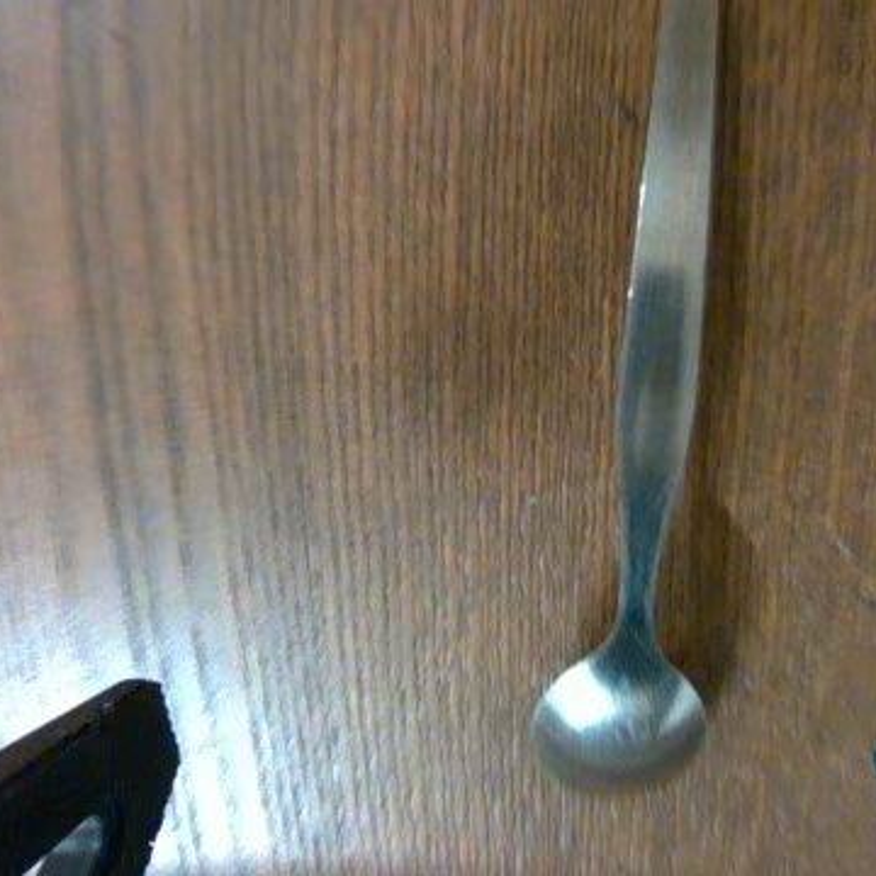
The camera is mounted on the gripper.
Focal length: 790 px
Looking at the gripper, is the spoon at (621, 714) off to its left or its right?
Pretty sure it's right.
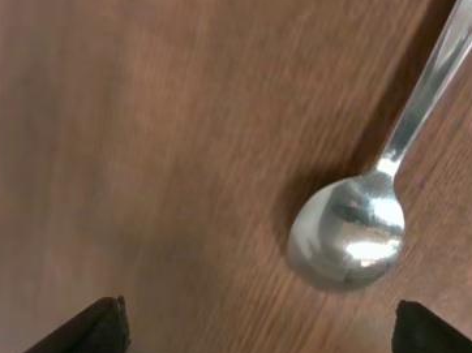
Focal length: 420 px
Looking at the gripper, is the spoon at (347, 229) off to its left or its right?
Pretty sure it's right.
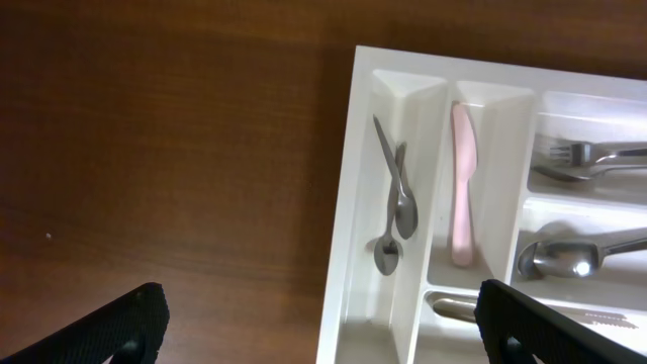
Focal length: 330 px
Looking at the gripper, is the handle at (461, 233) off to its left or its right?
Pretty sure it's right.
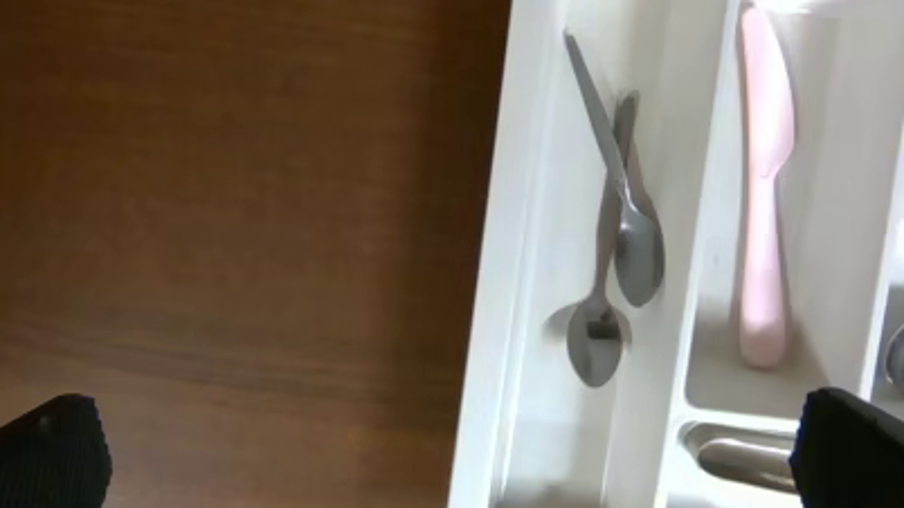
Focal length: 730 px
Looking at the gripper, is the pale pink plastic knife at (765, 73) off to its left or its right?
Pretty sure it's right.
